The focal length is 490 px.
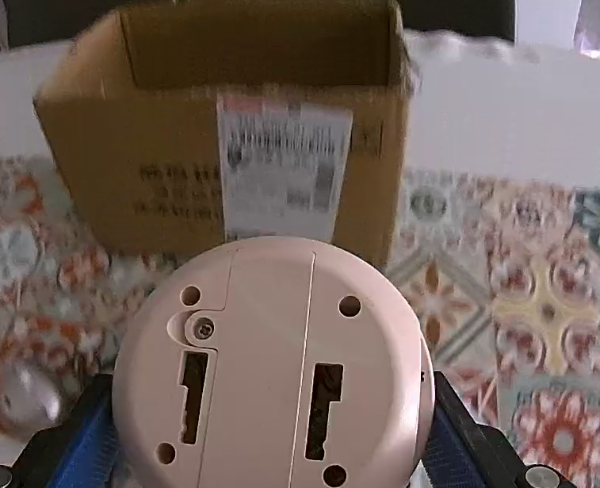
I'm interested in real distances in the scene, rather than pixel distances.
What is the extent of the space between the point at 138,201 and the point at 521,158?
1.164 feet

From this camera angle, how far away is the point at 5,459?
268 mm

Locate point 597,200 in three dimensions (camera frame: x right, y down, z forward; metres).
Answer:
(0.284, -0.042, 0.404)

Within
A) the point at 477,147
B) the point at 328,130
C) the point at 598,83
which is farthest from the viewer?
the point at 598,83

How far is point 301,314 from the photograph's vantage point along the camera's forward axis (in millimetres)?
98

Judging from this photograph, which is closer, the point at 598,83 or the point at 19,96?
the point at 598,83

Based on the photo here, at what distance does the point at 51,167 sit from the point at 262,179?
0.30m

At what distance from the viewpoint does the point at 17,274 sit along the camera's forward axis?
1.232ft

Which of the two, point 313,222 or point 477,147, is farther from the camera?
point 477,147

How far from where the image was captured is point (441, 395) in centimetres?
10.3

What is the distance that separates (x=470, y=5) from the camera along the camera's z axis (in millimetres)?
713

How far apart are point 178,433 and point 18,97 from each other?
666mm

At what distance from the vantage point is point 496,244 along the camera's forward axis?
0.38 m

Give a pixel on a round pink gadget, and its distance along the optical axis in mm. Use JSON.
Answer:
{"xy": [269, 405], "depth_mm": 90}

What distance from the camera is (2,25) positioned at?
1.58 metres

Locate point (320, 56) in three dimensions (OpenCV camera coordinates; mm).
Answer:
(18, -151, 376)

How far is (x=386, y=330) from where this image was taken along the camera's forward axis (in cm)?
9.4

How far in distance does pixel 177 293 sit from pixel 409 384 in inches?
2.02
